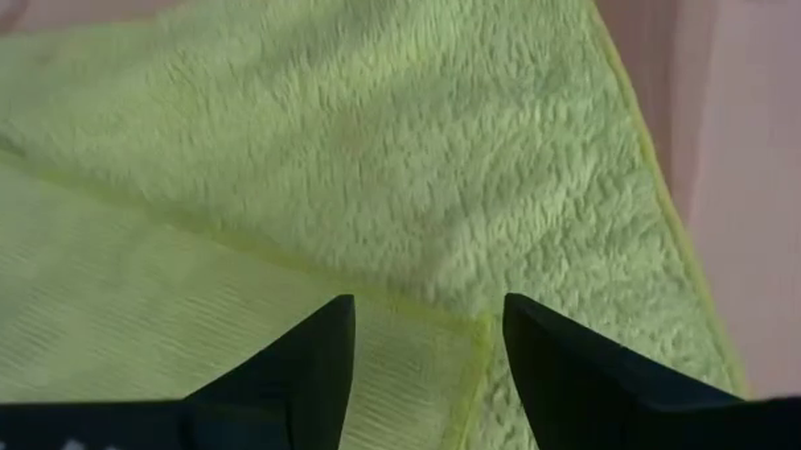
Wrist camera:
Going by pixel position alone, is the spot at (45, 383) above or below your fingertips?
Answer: Below.
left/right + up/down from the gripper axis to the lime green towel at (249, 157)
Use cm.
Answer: 6.2 cm left, 3.0 cm up.
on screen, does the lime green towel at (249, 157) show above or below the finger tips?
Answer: Above.
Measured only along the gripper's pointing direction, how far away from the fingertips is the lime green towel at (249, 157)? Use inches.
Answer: 2.3 in.
